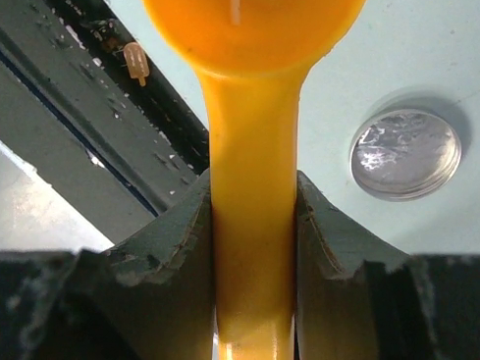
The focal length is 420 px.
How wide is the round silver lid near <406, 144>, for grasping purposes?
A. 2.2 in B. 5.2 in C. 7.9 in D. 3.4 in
D.
